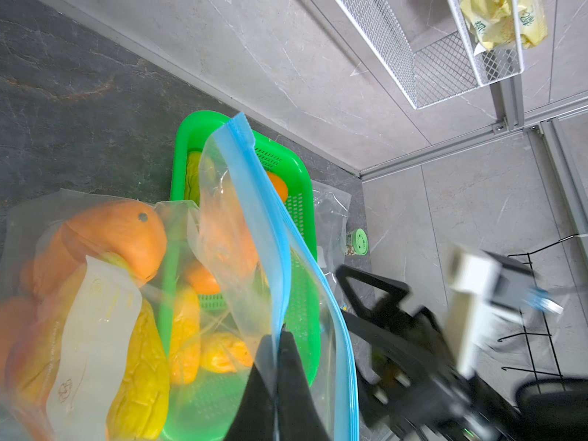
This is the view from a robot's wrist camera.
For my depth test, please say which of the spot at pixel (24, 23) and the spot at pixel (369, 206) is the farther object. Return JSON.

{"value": "spot at pixel (369, 206)"}

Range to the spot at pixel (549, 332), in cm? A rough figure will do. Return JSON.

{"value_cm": 62}

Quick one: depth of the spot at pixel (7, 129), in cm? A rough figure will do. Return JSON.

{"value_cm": 24}

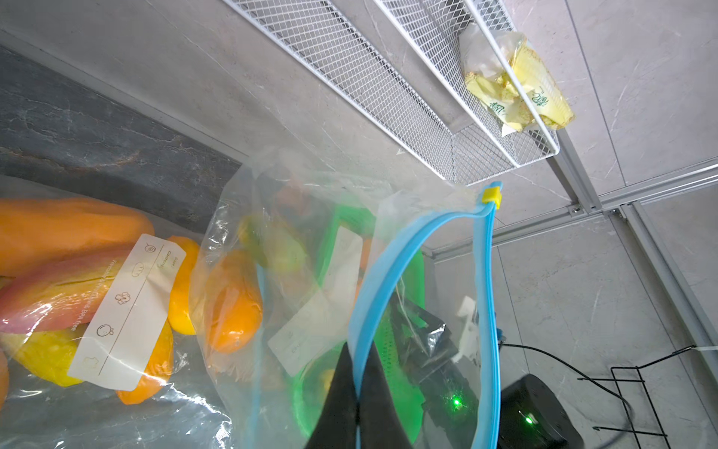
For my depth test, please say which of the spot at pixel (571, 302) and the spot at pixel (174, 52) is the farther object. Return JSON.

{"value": "spot at pixel (571, 302)"}

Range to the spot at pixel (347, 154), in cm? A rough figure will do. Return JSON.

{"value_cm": 50}

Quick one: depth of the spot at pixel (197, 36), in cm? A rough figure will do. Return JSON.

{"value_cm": 33}

